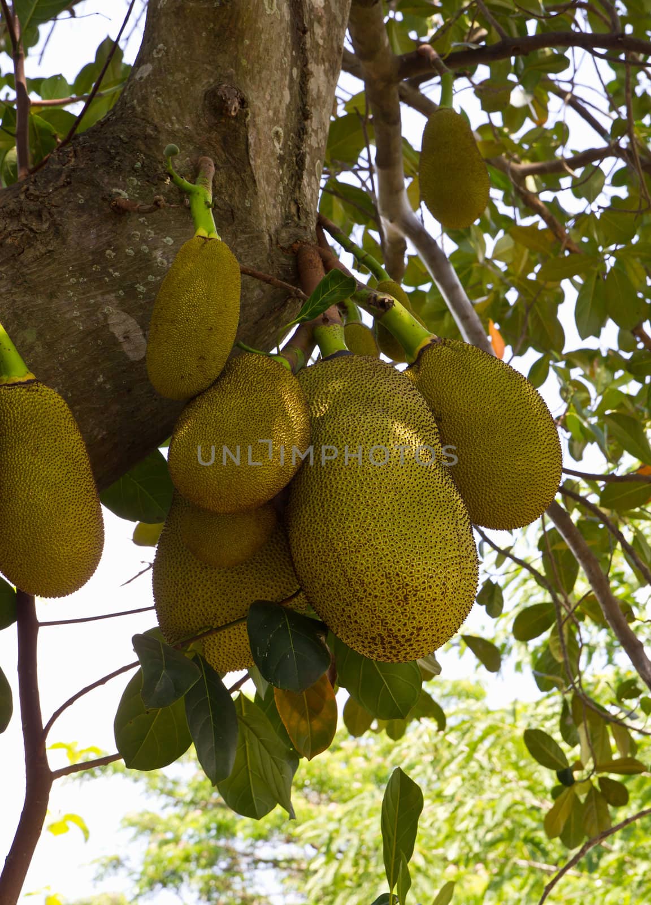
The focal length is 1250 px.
(1) Depth-wise, which is further back, the green leaf at (257,767) or the green stalk at (196,194)?
Solution: green leaf
(2) How far into the scene is the yellowing leaf at (309,716), counting from the camera? Measure in m.
Solution: 1.51
(3) how about pixel (203,607), is it farther than 0.59 m from the camera
Solution: yes
(4) How far away from the viewer does pixel (444,409) sit? Measure in m.
Solution: 1.38
(5) How far from the green leaf at (257,767) is pixel (203,607)? Measure in m.
Solution: 0.35
(6) How far off is pixel (322,589) from whoever took this picture? Measure in m.
Solution: 1.20
(7) I'd like the distance from the camera to pixel (108,139). Measure in m.
Solution: 1.37
